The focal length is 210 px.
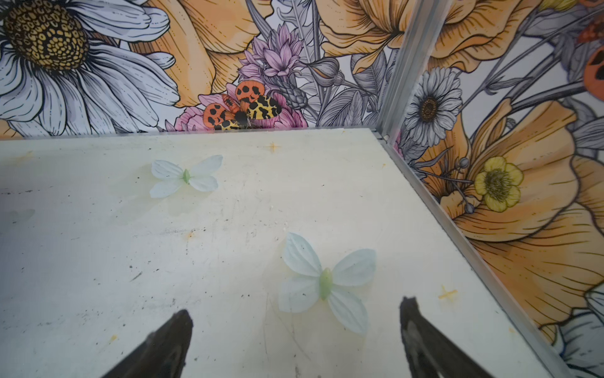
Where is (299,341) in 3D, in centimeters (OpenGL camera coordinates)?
(0.2, -11.4, -17.8)

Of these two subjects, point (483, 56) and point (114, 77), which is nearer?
point (483, 56)

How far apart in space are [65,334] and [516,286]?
461mm

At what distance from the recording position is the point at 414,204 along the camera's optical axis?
290 mm

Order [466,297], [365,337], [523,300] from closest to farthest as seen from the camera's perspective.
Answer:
1. [365,337]
2. [466,297]
3. [523,300]

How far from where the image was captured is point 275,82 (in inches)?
15.25

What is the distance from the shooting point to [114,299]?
0.635 feet

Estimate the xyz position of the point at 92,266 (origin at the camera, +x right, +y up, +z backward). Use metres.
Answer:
(-0.206, -0.064, -0.213)

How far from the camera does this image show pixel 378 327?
18.8cm

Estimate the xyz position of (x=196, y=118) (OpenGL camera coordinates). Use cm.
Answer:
(-19.5, 14.2, -41.0)

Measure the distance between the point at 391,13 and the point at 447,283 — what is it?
0.383 m

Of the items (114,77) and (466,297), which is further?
(114,77)

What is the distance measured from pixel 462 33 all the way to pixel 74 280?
0.536 metres

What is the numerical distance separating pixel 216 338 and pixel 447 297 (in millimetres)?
220

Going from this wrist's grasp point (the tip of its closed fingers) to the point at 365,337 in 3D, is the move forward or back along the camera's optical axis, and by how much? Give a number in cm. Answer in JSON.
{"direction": "forward", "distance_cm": 8.8}

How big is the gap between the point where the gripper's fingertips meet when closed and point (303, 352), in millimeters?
105

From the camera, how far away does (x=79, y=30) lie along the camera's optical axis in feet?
0.987

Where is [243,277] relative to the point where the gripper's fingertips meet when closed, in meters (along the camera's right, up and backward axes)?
(-0.053, -0.025, -0.118)

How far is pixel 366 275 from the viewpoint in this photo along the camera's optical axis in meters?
0.219

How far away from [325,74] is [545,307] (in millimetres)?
422

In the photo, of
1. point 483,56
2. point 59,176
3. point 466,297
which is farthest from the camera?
point 59,176

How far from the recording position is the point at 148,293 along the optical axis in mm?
198

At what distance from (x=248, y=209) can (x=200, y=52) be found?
0.849ft

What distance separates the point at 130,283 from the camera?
203mm

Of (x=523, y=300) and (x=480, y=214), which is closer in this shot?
(x=523, y=300)

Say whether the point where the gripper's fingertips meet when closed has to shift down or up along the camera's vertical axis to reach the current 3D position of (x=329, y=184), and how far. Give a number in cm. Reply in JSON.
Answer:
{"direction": "up", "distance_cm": 6.8}

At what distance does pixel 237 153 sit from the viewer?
0.345m
